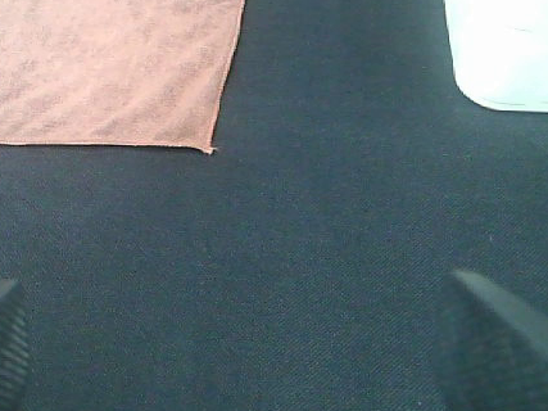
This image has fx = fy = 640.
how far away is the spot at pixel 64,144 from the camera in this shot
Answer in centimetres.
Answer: Around 46.5 centimetres.
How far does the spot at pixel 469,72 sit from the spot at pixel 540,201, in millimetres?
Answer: 109 millimetres
